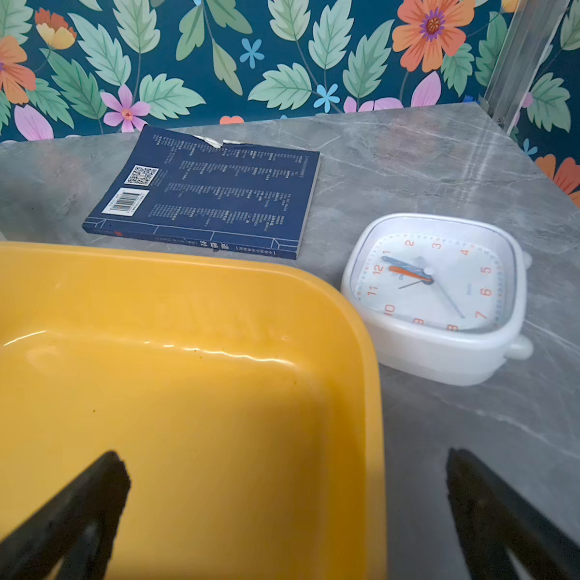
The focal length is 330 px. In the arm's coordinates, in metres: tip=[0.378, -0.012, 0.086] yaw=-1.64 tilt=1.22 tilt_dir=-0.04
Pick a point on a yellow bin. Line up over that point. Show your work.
Yellow bin: at (26, 357)
Where the gripper would land: (295, 521)
Gap right in the image ≈ -0.168 m
Gap up in the image ≈ 0.080 m
Image right, in the arm's axes = (cos(yaw), sin(yaw)) = (cos(-1.64), sin(-1.64)) = (-0.069, -0.998)
Image up, in the arm's axes = (-sin(yaw), cos(yaw)) = (0.998, -0.069)
Move = gap right × image right + gap up × image up = -0.168 × (-0.069, -0.998) + 0.080 × (0.998, -0.069) = (0.091, 0.162) m
Target = tip + move = (0.378, -0.012) + (0.091, 0.162) = (0.469, 0.150) m
Distance to move = √(0.091² + 0.162²) = 0.186 m
Lined up before the move (within 0.02 m)? 0.186 ≥ 0.02, so no
